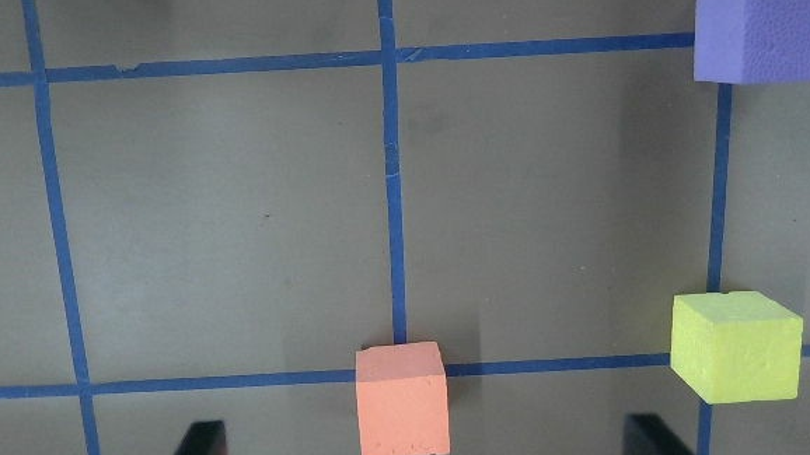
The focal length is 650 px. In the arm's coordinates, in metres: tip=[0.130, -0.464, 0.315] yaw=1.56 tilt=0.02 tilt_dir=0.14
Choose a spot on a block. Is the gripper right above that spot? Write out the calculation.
Block: pixel (736, 340)
Where the gripper would land: (389, 219)
Error right in the picture ~ 0.224 m
Error up in the picture ~ -0.078 m
Picture right, in the arm's axes = (cos(yaw), sin(yaw)) = (cos(1.56), sin(1.56)) = (0.011, 1.000)
Picture up, in the arm's axes = (-sin(yaw), cos(yaw)) = (-1.000, 0.011)
Move = error right * picture right + error up * picture up = 0.224 * (0.011, 1.000) + (-0.078) * (-1.000, 0.011) = (0.080, 0.223) m
New position = tip + move = (0.130, -0.464) + (0.080, 0.223) = (0.210, -0.241) m
Distance to move = sqrt(0.080**2 + 0.223**2) = 0.237 m
Lined up (within 0.02 m)? 0.237 >= 0.02, so no
